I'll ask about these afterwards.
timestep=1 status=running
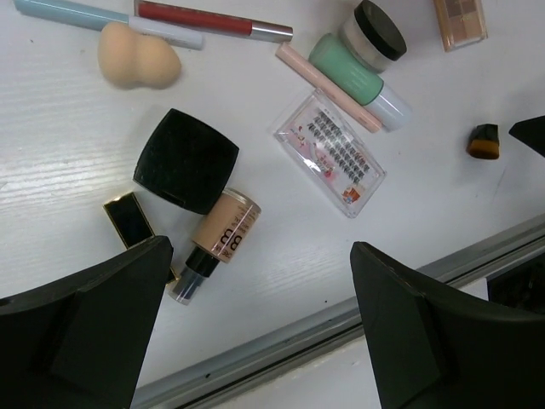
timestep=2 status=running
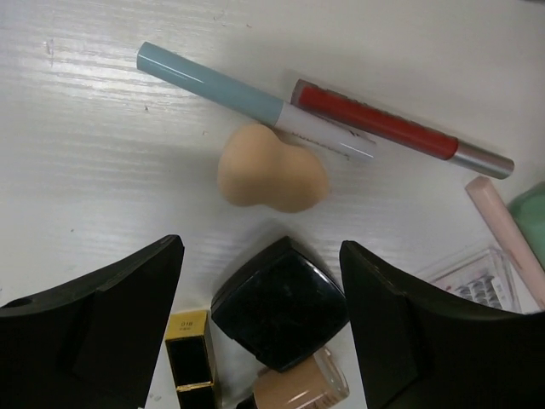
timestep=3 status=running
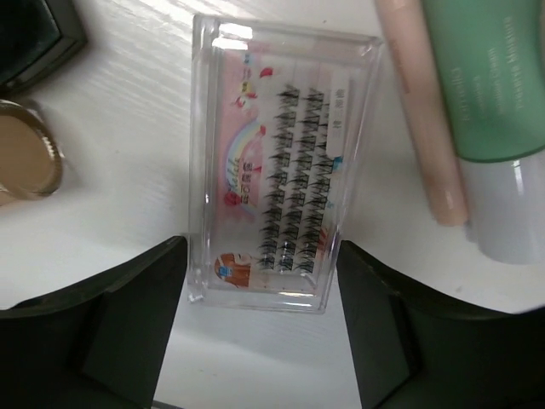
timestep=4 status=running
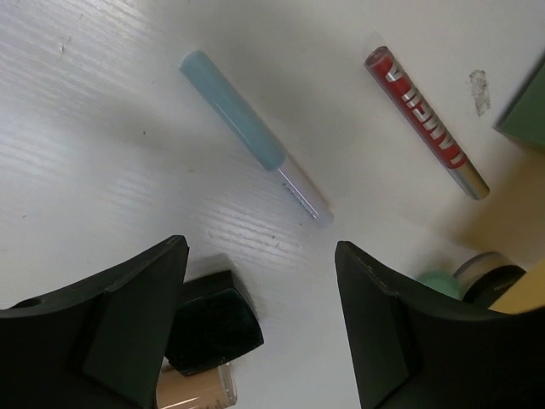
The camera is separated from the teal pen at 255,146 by 17.8cm.
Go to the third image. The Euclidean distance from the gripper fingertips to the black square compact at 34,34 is 10.8cm.
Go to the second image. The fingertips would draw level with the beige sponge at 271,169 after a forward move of 2.5cm.
